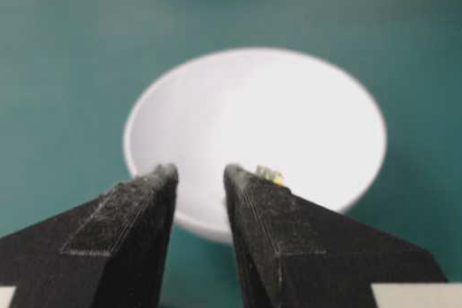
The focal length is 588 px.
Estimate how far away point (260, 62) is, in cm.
39.6
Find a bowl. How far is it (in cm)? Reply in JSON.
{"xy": [256, 127], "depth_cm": 41.0}
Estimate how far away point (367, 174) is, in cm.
32.5
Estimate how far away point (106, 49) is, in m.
0.518
